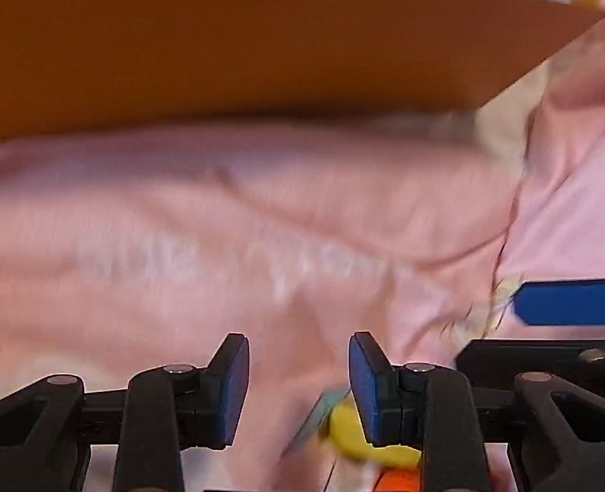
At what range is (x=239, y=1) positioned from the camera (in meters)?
0.16

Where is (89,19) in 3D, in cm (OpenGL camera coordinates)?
(-6.8, 7.1, -14.9)

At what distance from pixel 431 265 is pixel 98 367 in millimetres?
175

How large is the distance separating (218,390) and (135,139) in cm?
15.0

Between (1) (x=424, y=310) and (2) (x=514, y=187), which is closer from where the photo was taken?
(1) (x=424, y=310)

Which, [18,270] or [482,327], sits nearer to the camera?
[18,270]

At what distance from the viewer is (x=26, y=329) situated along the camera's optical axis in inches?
7.20

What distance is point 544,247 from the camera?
295 millimetres

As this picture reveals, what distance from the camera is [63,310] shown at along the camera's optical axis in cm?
19.1

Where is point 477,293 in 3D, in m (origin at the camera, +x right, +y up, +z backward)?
(0.097, -0.027, -0.287)

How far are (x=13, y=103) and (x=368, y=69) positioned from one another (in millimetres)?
154

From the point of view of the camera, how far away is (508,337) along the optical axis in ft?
0.89

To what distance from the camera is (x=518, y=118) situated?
0.34 meters

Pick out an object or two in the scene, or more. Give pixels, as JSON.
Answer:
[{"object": "yellow toy", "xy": [361, 439]}]

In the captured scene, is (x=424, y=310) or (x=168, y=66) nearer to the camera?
(x=168, y=66)

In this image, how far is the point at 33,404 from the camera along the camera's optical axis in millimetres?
86

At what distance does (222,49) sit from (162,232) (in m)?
0.08

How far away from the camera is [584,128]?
0.32 m
